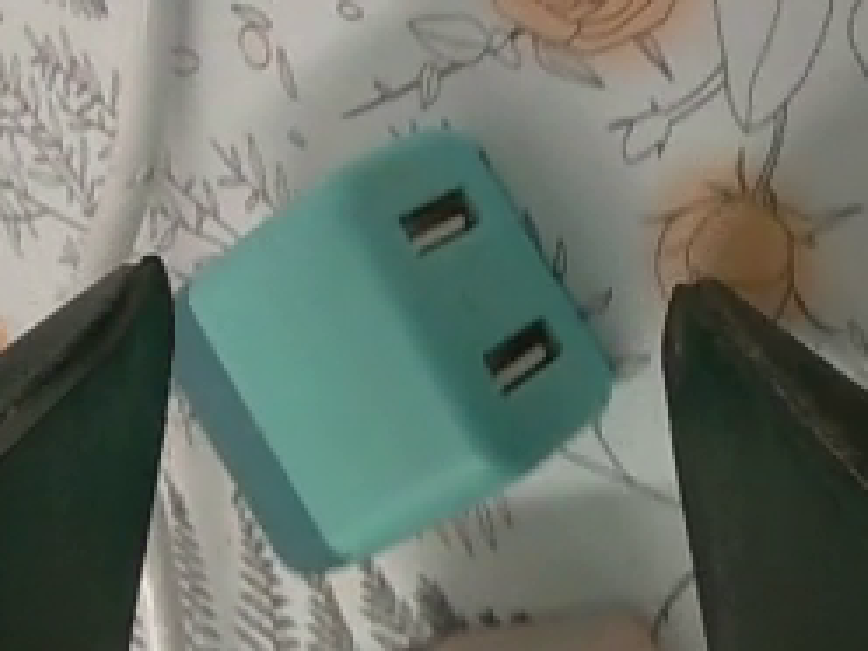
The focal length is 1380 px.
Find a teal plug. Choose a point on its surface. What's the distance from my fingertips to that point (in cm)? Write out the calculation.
Where the fingertips would meet: at (417, 304), depth ≈ 14.9 cm
Teal plug: at (383, 351), depth ≈ 15.2 cm
Ahead = object depth - fingertip depth = 15.2 - 14.9 = 0.3 cm
Right of the fingertips ≈ -0.4 cm
Down from the fingertips ≈ 0.6 cm
Total distance = sqrt(ahead^2 + right^2 + down^2) = sqrt(0.3^2 + (-0.4)^2 + 0.6^2) = 0.8 cm
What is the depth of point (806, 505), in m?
0.093
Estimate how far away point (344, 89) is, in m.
0.181
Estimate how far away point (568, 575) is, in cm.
18.1
